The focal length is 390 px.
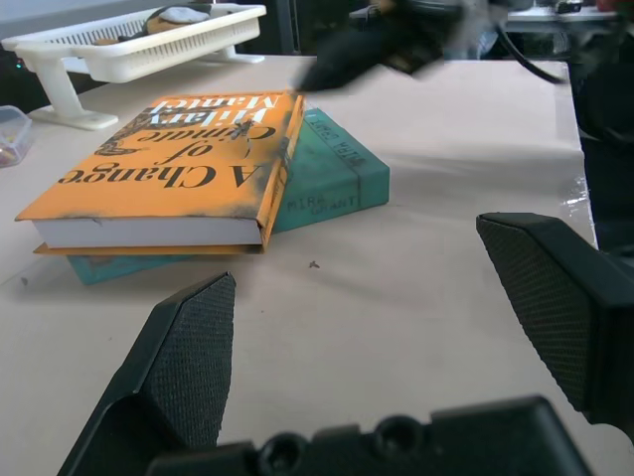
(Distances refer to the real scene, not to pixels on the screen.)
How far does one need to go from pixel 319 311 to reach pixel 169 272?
10.5 cm

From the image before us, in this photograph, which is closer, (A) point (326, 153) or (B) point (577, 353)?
(B) point (577, 353)

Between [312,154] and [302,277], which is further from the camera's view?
[312,154]

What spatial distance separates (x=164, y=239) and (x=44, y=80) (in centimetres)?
41.8

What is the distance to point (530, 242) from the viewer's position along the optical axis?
78 mm

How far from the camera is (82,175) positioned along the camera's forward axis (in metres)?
0.267

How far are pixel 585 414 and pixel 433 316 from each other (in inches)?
6.68

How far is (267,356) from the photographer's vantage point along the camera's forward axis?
0.205 m

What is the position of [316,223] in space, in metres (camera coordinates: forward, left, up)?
(0.307, 0.000, 0.011)

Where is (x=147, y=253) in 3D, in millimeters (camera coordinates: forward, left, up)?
(235, 102, -10)

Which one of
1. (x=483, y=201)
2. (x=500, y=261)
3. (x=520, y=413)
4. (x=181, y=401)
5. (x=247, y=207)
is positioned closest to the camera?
(x=520, y=413)

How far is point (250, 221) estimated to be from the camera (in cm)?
21.5

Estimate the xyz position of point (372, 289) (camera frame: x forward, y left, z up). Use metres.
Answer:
(0.252, -0.036, -0.033)

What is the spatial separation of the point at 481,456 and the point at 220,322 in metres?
0.066

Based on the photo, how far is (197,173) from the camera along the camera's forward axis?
25.8cm

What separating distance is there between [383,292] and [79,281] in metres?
0.196

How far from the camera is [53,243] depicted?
242 mm

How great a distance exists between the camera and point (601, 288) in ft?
0.200

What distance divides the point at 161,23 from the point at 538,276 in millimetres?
657

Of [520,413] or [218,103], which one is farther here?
[218,103]

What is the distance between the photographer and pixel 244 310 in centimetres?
22.8

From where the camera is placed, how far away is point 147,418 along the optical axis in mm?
63

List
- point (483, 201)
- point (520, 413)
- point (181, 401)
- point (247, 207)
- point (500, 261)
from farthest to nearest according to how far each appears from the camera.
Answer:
point (483, 201), point (247, 207), point (500, 261), point (181, 401), point (520, 413)
